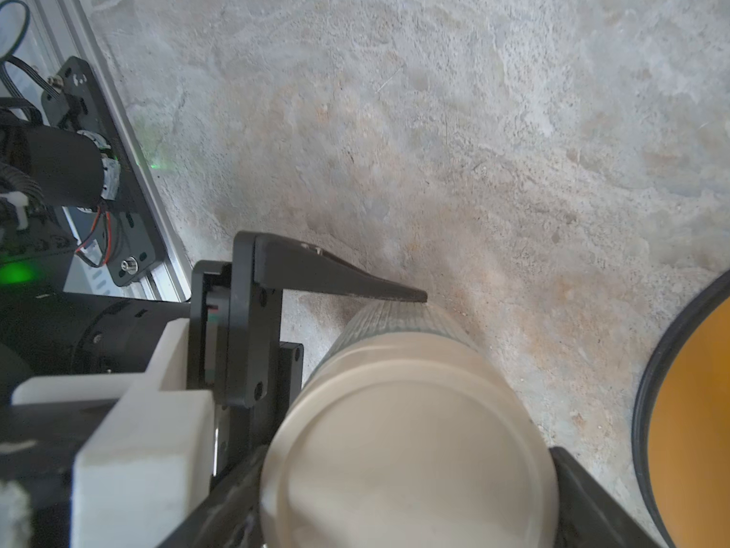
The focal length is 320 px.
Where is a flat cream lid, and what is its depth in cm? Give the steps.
Position in the image: (409, 450)
Opposite edges: (274, 440), (541, 440)
Span in pixels = 541 − 274 = 267 px
Real span ≈ 7.1 cm
Distance from the camera = focal length × real span / span in pixels = 320 × 7.1 / 267 = 8.5 cm
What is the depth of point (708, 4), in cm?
17.3
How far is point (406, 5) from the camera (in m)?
0.222
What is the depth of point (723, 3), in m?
0.171
